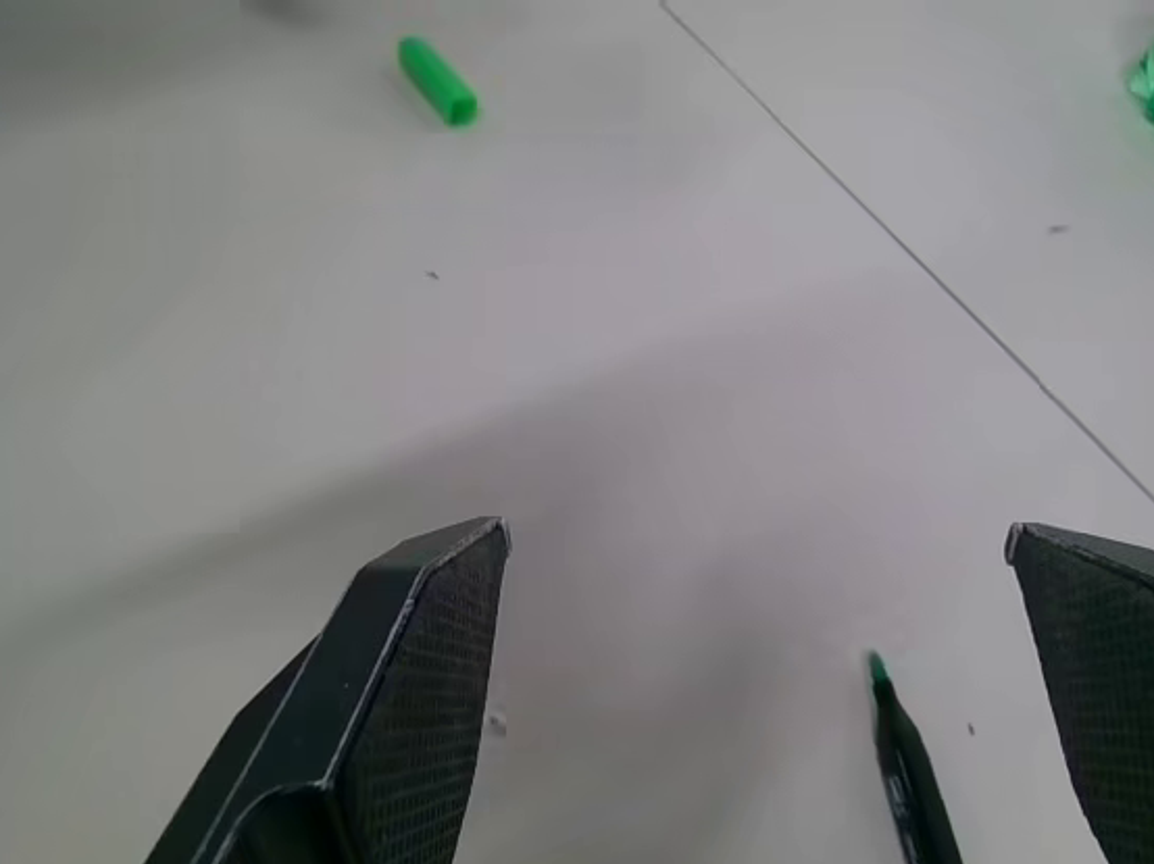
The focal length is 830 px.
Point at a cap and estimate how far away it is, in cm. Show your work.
Pixel: (440, 82)
Edges: (401, 40), (473, 123)
Size in the image = sqrt((473 - 401)^2 + (123 - 40)^2) = 110 px
Physical size: about 3.3 cm
Depth = focal length * physical size / size in the image = 830 * 3.3 / 110 = 24.9 cm
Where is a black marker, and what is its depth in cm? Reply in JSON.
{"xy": [923, 833], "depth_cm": 16.6}
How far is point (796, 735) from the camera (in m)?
0.171
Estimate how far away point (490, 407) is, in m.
0.192
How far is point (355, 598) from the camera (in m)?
0.072
